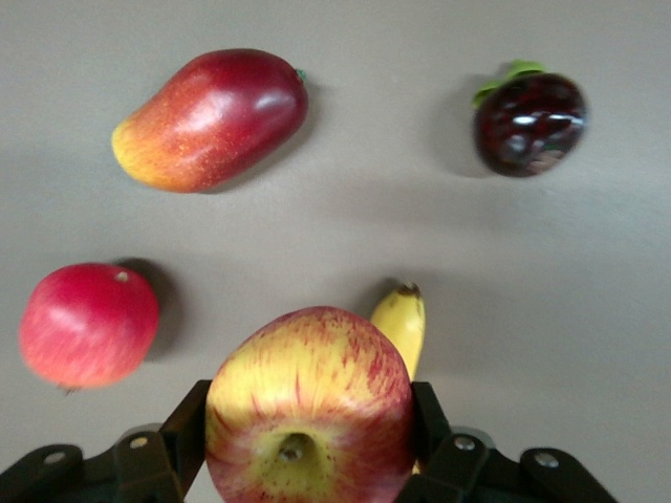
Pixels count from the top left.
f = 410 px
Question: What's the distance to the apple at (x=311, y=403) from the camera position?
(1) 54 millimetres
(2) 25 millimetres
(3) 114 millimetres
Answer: 3

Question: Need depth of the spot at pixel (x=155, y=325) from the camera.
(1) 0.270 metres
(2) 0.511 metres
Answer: 1

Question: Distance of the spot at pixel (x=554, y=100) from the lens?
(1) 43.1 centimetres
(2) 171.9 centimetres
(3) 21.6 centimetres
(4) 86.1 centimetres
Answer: 3

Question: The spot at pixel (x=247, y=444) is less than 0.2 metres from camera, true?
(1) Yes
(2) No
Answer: 1

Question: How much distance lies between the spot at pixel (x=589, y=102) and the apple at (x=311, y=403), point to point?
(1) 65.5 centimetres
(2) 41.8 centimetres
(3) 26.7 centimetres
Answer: 3

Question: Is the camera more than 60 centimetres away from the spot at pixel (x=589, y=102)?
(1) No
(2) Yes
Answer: 1

